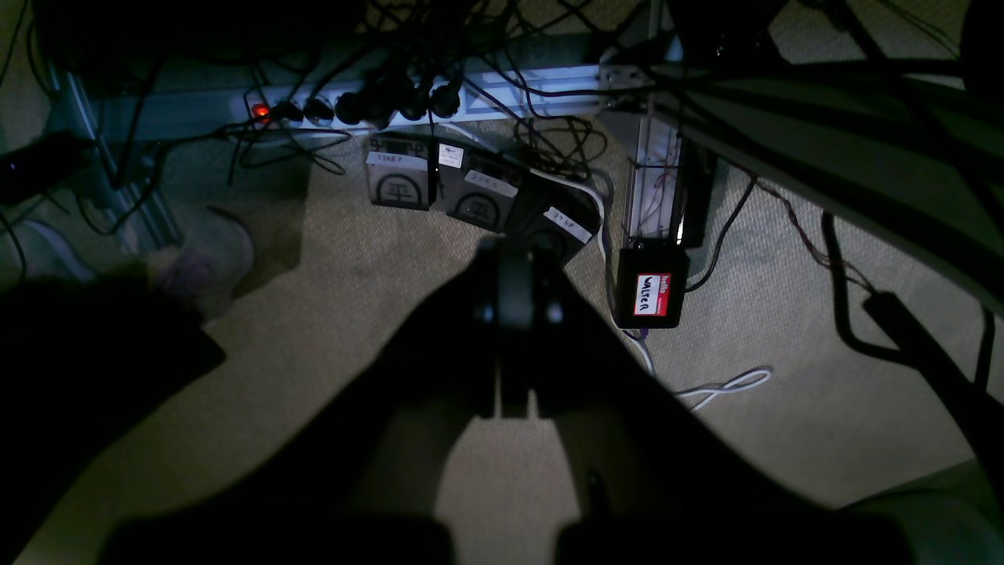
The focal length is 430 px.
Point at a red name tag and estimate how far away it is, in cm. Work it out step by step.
Position in the image: (653, 291)
Opposite edges: (650, 315), (653, 273)
Span in pixels = sqrt((653 - 650)^2 + (315 - 273)^2) = 42 px
Physical span: about 6.7 cm
Depth = focal length * physical span / span in pixels = 430 * 6.7 / 42 = 68.6 cm
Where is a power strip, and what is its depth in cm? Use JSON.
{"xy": [489, 96], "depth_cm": 55.8}
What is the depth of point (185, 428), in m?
0.957
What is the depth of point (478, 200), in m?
0.643
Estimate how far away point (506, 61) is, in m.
0.540
